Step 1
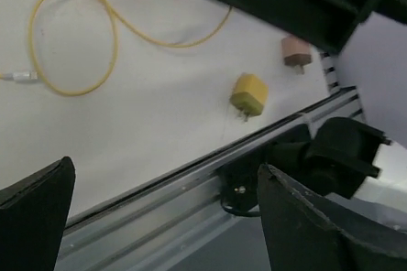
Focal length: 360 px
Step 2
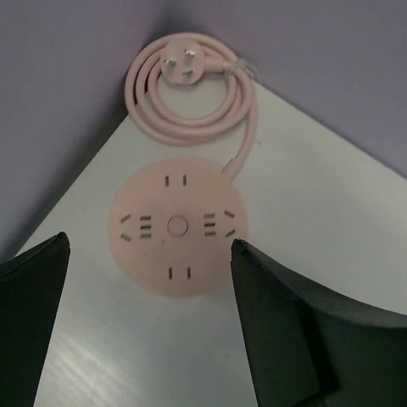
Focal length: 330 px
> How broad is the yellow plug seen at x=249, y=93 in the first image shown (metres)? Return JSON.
{"estimate_m": 0.049}
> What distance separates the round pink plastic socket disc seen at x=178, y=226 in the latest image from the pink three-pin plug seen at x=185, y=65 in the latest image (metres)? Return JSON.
{"estimate_m": 0.130}
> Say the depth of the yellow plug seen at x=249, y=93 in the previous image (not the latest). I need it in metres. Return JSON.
{"estimate_m": 0.479}
